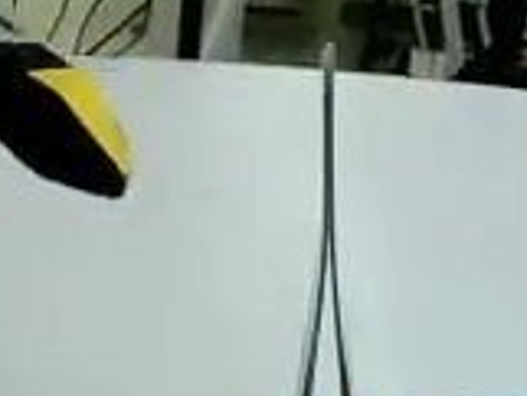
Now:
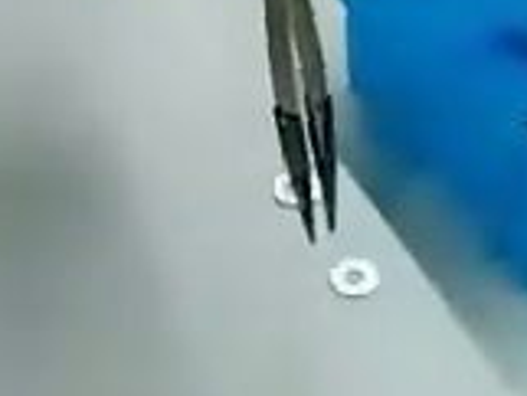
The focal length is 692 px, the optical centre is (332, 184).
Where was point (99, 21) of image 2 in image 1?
[63, 304]
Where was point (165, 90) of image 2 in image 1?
out of view
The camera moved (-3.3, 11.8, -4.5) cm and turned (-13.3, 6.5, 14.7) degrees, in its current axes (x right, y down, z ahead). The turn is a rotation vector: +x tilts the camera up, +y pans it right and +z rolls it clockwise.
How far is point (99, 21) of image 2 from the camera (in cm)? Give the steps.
Same point in image 1: (63, 304)
Lens distortion: too large to triangulate
Depth ~ 37.5 cm
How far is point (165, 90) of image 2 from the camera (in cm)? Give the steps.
Same point in image 1: out of view, so can't triangulate
Depth ~ 31.3 cm
